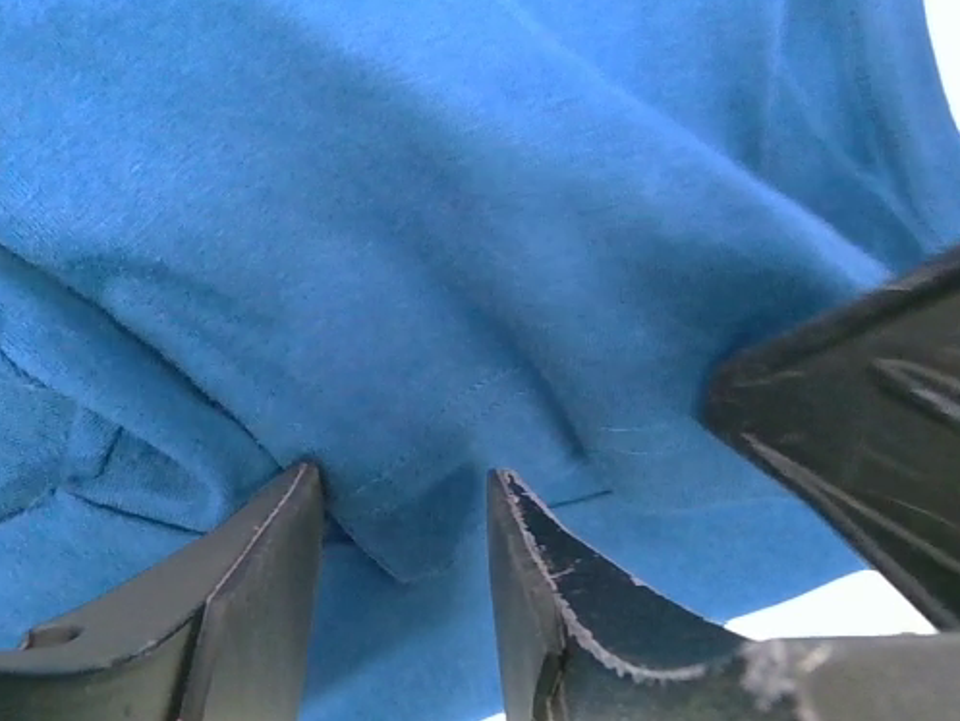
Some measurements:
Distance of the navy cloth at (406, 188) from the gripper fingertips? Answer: The fingertips are 0.057 metres from the navy cloth at (406, 188).
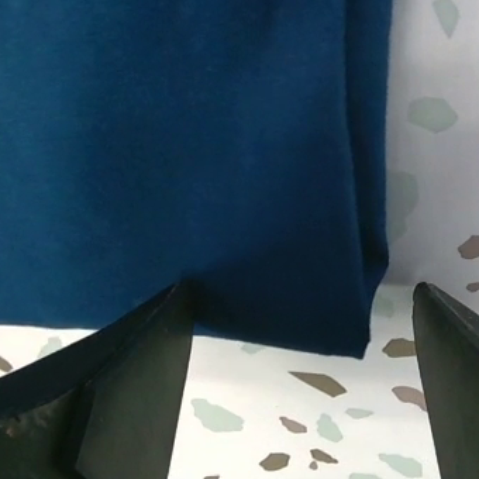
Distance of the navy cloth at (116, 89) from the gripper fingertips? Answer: The fingertips are 0.070 metres from the navy cloth at (116, 89).
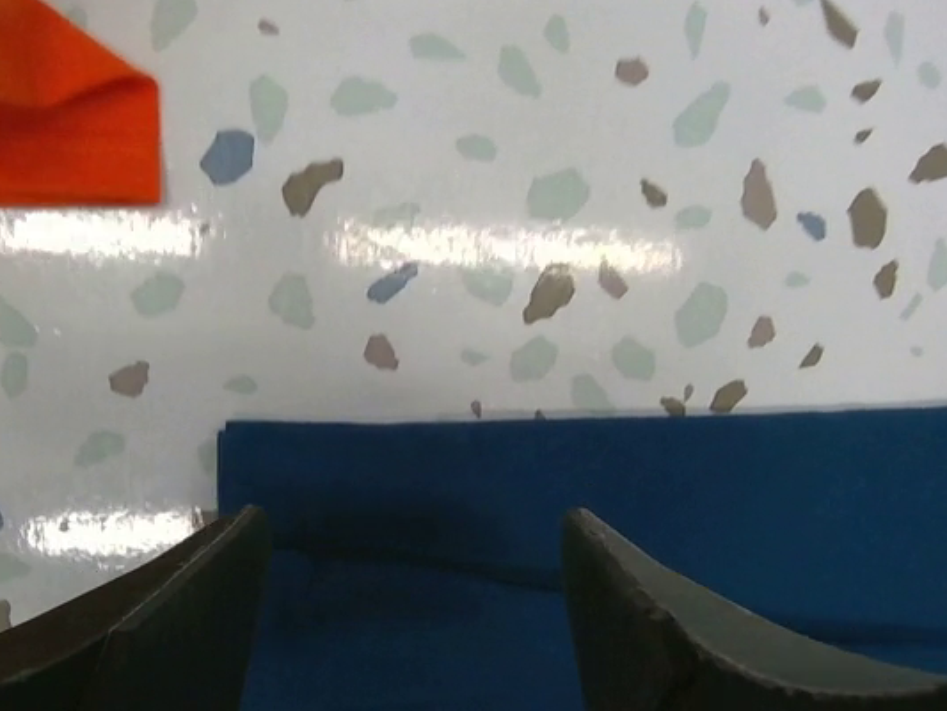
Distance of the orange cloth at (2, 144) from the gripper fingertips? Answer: The fingertips are 0.134 metres from the orange cloth at (2, 144).
